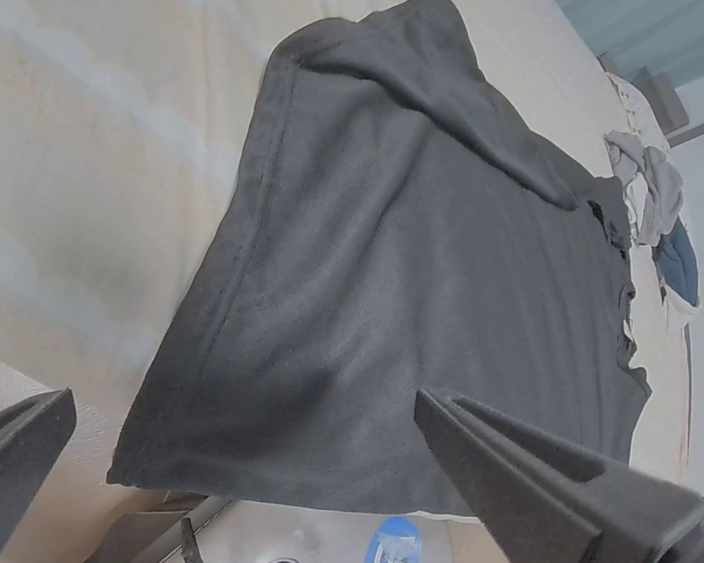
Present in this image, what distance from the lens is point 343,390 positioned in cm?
16.0

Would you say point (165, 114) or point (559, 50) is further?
point (559, 50)

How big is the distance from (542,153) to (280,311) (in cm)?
32.9

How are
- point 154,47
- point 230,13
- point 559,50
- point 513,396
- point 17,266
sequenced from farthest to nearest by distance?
point 559,50 > point 513,396 > point 230,13 > point 154,47 > point 17,266

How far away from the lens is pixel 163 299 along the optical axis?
0.380 ft

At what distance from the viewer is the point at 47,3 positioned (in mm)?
85

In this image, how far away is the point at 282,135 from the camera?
149 mm

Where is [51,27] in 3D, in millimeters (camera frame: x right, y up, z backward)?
(-110, 97, -87)

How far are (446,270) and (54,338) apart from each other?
18.9cm

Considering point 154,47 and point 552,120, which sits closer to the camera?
point 154,47

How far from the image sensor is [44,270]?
90 millimetres

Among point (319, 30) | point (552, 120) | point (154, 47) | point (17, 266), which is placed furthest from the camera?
point (552, 120)

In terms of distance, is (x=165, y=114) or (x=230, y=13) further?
(x=230, y=13)

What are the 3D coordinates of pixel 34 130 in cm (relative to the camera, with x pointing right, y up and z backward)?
(-10.4, 4.9, -8.5)

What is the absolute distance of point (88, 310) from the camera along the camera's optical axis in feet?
0.33

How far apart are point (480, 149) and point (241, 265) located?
8.37 inches

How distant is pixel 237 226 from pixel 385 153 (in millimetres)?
98

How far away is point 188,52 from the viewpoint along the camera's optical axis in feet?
0.42

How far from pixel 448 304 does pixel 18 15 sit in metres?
0.24

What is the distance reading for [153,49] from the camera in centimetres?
11.7

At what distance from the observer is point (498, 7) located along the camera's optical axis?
452mm

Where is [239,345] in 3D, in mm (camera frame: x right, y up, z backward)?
(-39, -24, -129)

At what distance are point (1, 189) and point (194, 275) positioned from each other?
0.07 metres
